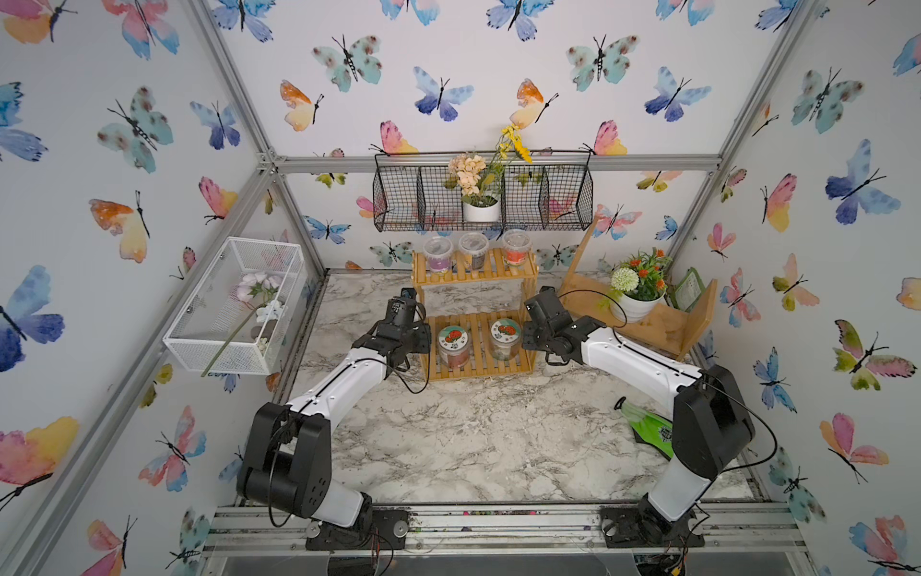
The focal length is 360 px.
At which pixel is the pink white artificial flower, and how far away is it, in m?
(254, 289), 0.752 m
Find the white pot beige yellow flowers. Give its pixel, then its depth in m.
(478, 177), 0.838 m
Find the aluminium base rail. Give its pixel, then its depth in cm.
(727, 528), 76.4 cm
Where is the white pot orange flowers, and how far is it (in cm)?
(638, 288), 91.4 cm
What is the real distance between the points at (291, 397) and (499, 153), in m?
0.81
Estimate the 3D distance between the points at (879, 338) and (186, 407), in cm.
125.0
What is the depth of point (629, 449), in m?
0.87
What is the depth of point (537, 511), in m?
0.78
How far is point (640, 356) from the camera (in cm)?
55.3
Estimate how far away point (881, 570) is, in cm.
59.2
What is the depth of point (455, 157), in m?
0.90
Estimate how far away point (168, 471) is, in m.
0.66
